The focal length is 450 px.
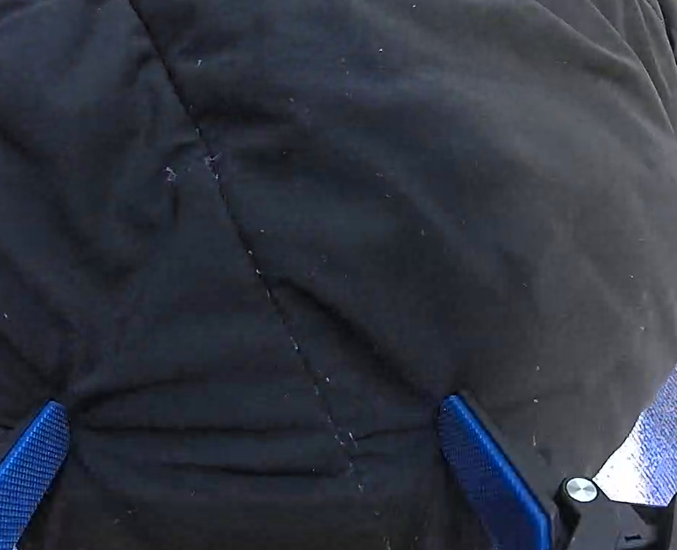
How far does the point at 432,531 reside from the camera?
0.349 ft

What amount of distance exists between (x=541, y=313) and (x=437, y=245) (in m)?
0.037

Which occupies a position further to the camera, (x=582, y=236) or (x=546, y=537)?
(x=582, y=236)

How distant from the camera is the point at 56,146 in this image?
0.092 meters

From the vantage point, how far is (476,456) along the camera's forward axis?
9.6 cm

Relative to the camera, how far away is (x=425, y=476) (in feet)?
0.355

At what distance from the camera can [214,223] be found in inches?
3.98

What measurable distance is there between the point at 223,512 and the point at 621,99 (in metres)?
0.193

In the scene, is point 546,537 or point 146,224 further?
point 146,224

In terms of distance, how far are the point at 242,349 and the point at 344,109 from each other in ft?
0.205

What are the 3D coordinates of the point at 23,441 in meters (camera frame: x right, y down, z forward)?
(-0.068, 0.038, 0.077)

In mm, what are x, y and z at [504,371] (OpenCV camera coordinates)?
(45, 25, 113)

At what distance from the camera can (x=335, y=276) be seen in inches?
4.12

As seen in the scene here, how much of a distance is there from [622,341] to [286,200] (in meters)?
0.119

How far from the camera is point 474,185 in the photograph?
0.362ft

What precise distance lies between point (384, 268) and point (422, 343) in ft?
0.068

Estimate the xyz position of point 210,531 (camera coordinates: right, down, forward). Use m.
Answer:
(-0.029, 0.064, 0.095)

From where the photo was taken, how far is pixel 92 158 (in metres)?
0.095

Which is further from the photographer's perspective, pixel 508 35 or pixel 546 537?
pixel 508 35

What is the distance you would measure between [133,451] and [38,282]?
0.159 ft

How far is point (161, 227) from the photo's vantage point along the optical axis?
0.328 feet
